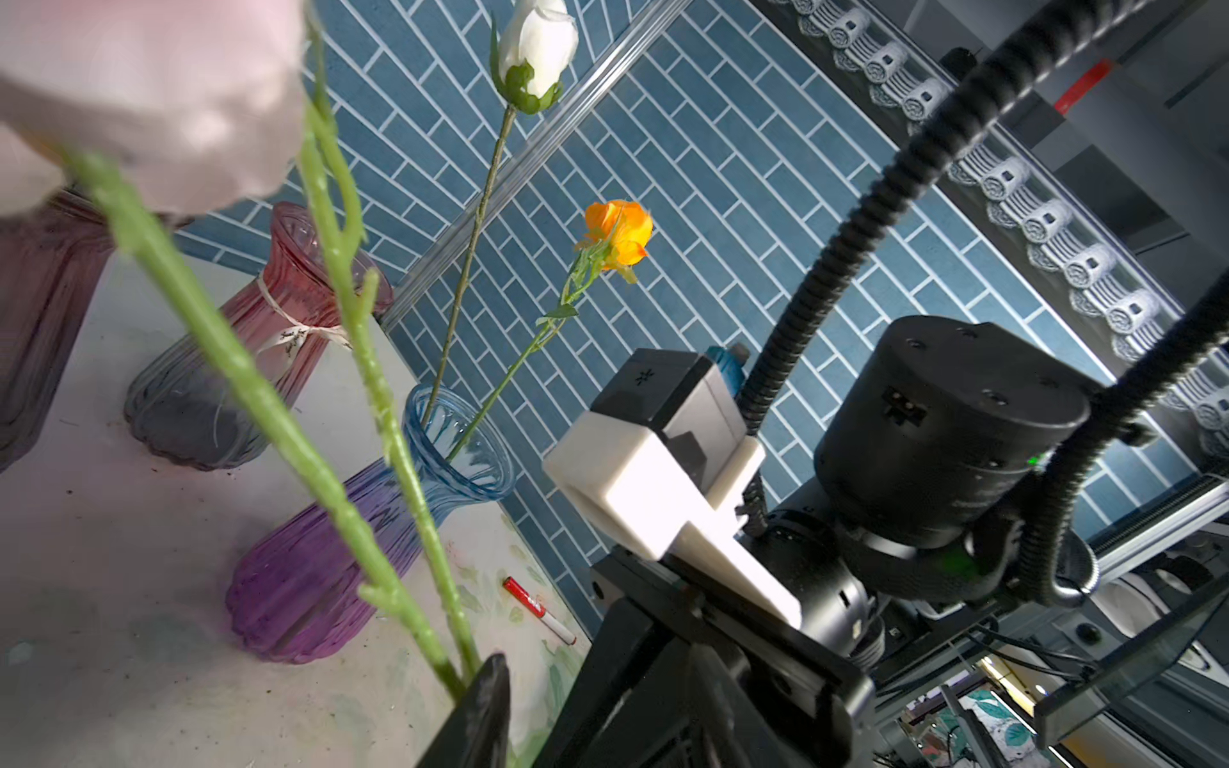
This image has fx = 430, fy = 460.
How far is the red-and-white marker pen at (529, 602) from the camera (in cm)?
67.4
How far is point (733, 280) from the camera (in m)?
0.726
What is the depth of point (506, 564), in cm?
66.1
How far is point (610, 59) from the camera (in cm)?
75.7
